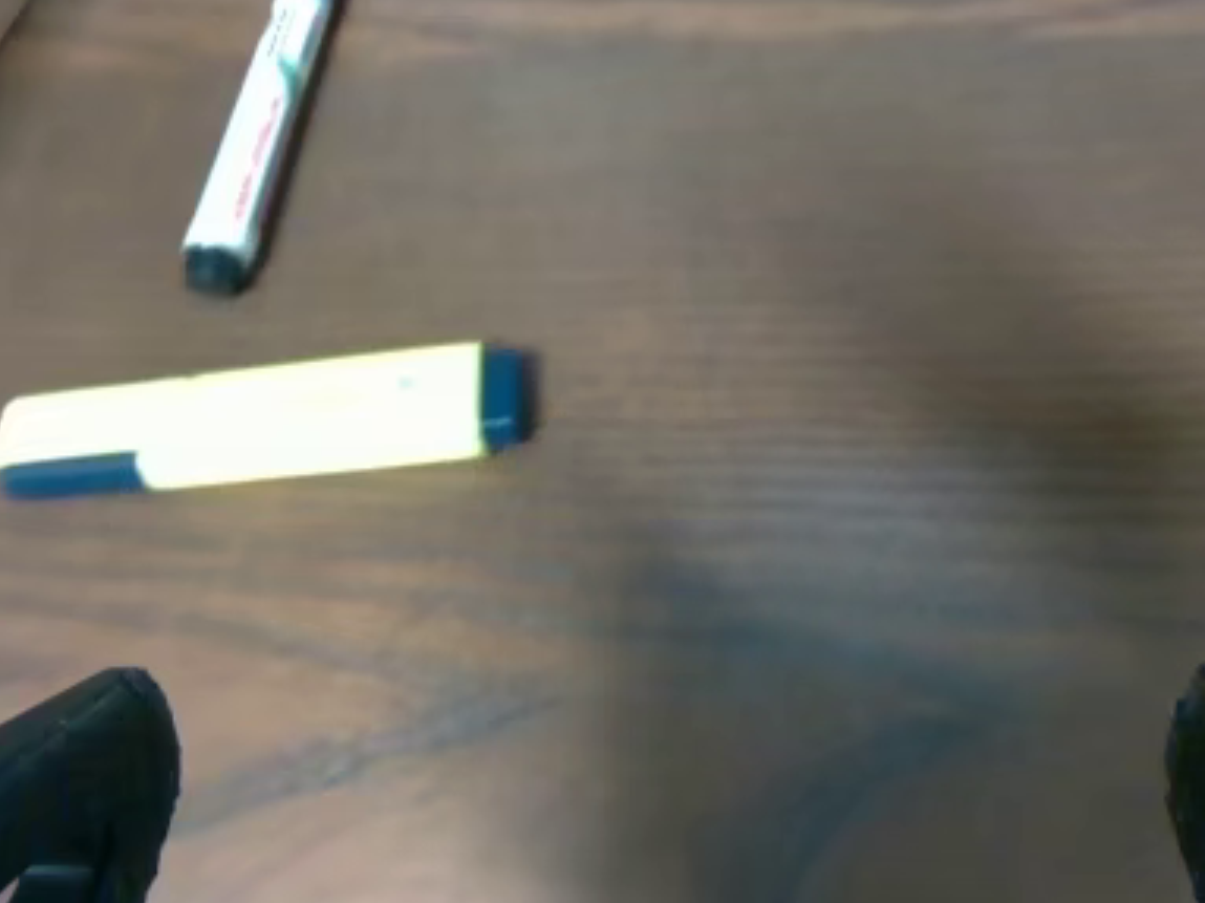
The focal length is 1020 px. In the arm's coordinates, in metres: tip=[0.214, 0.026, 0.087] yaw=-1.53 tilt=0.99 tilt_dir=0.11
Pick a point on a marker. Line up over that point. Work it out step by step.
Marker: pixel (237, 202)
Going straight down, the gripper lands at: (724, 871)
Gap right in the picture ≈ -0.117 m
Gap up in the picture ≈ 0.149 m
Picture right, in the arm's axes = (cos(yaw), sin(yaw)) = (cos(-1.53), sin(-1.53)) = (0.041, -0.999)
Picture up, in the arm's axes = (-sin(yaw), cos(yaw)) = (0.999, 0.041)
Move = gap right * picture right + gap up * picture up = -0.117 * (0.041, -0.999) + 0.149 * (0.999, 0.041) = (0.144, 0.123) m
Goal = tip + move = (0.214, 0.026) + (0.144, 0.123) = (0.358, 0.149) m
Distance to move = sqrt(0.144^2 + 0.123^2) = 0.189 m
Lined up already (within 0.02 m)? 0.189 >= 0.02, so no
